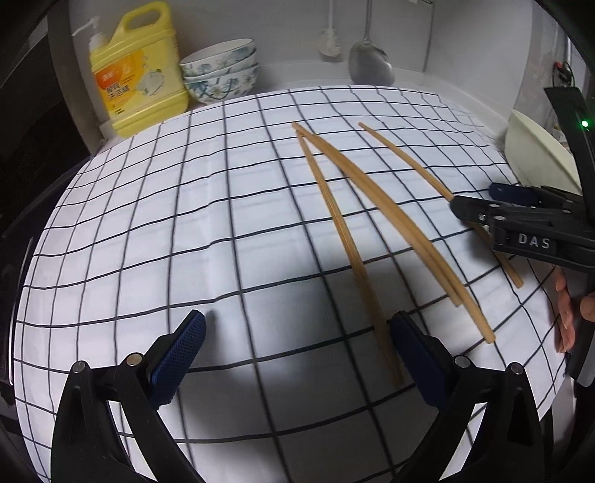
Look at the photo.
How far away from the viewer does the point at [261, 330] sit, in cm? approx. 11.2cm
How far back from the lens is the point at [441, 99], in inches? approx. 11.9in
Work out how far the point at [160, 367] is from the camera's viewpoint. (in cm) approx. 6.2cm
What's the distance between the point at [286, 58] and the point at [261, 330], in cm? approx. 45.6cm
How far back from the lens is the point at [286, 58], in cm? approx. 32.3cm
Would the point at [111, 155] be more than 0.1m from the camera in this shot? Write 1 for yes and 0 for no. 1
